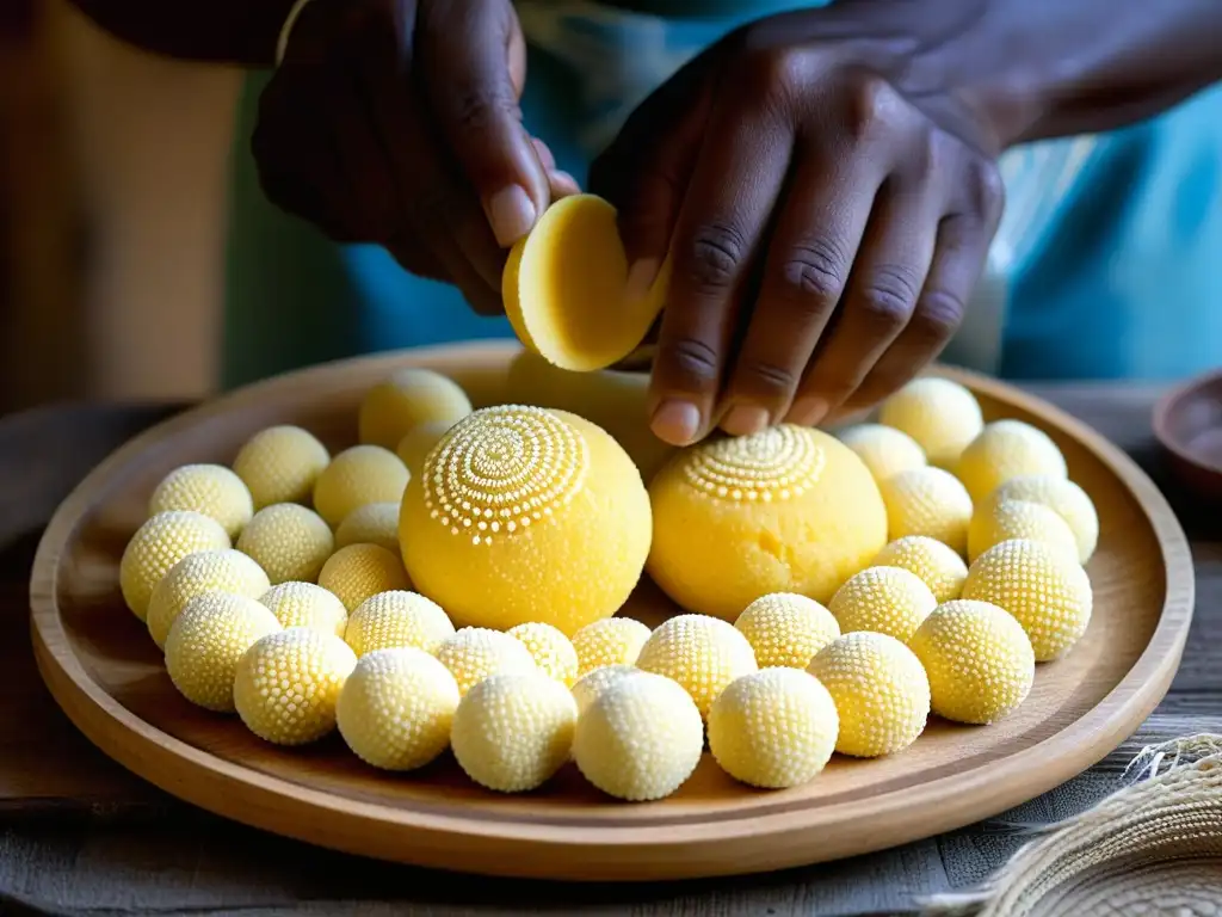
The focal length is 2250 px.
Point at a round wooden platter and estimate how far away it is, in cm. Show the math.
Pixel: (569, 805)
Edge pixels: (39, 659), (1152, 702)
Span in the image = √((1152 - 39)² + (702 - 659)²) = 1114 px
Real span ≈ 29.8 cm
Distance = focal length · real span / span in the image = 2250 · 29.8 / 1114 = 60.2 cm
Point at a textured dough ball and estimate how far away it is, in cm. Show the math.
Pixel: (526, 519)
Edge pixels: (402, 517), (649, 524)
Span in the image = √((649 - 402)² + (524 - 517)²) = 247 px
Real span ≈ 7.1 cm
Distance = focal length · real span / span in the image = 2250 · 7.1 / 247 = 64.7 cm
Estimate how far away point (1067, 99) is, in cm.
79.2
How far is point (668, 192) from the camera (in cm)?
69.3
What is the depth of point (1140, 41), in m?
0.810
